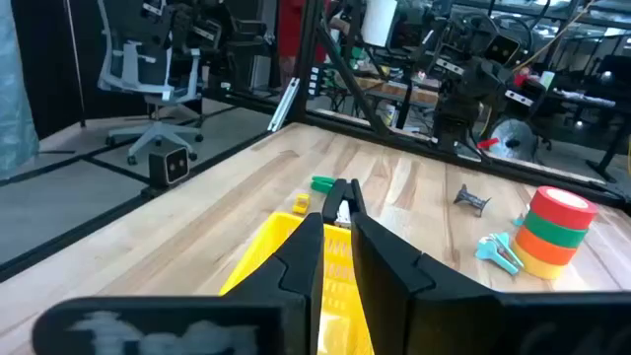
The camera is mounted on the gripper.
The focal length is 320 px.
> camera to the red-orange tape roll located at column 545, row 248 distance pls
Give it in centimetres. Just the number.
39.7
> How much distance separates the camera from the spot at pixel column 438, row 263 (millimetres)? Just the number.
69
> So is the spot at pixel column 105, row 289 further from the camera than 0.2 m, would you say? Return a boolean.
True
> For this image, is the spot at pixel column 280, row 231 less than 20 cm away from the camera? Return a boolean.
False
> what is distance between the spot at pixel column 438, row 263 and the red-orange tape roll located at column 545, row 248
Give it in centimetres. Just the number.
42.5
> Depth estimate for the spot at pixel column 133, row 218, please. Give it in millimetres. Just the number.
379
